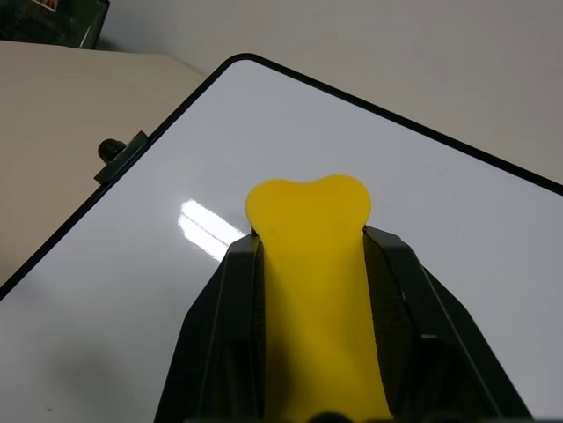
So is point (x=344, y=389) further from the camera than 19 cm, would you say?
no
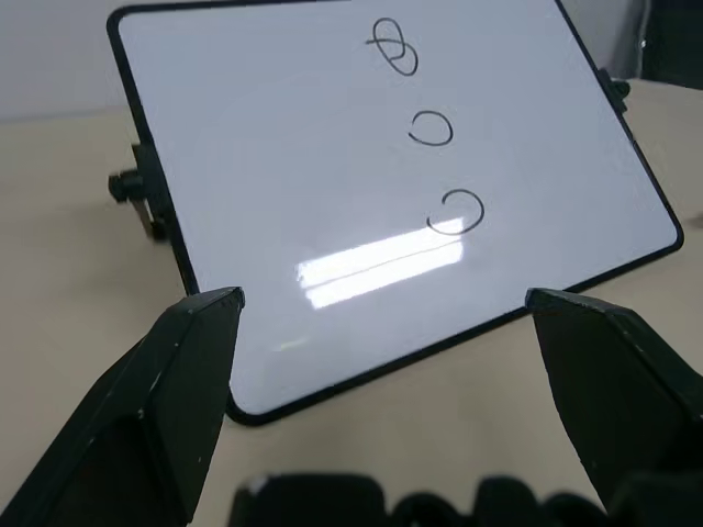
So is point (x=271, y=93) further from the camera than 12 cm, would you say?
yes
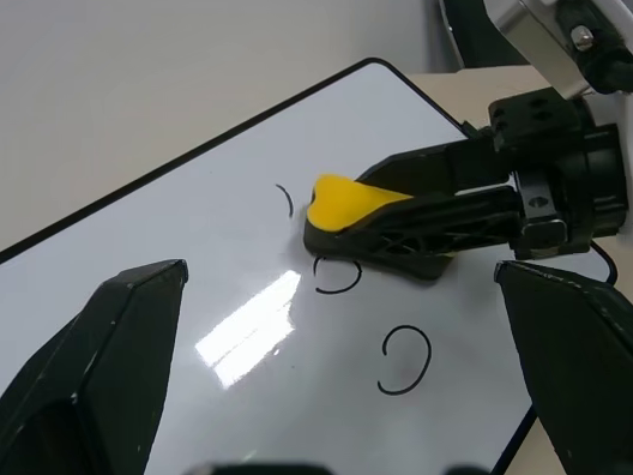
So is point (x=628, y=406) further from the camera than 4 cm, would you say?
yes
